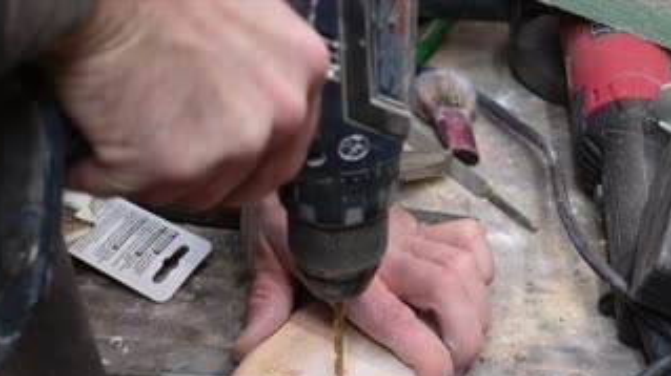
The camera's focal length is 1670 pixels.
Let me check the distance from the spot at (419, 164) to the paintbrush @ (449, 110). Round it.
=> 0.08 m
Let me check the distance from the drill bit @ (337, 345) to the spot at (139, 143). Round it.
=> 0.26 m
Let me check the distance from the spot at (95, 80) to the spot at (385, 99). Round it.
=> 0.18 m
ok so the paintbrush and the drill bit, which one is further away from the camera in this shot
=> the paintbrush
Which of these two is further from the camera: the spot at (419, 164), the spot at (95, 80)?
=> the spot at (419, 164)
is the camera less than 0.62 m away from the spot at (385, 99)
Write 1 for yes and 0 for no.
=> 0
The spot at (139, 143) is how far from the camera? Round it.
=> 0.76 m
